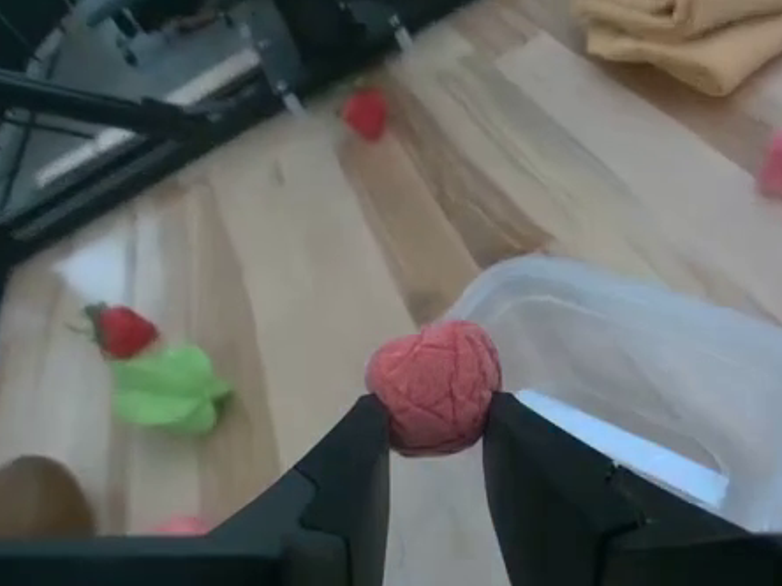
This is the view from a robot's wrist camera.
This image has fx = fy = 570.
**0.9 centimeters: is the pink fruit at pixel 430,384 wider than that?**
Yep

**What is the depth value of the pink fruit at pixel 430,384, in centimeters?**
9.7 centimeters

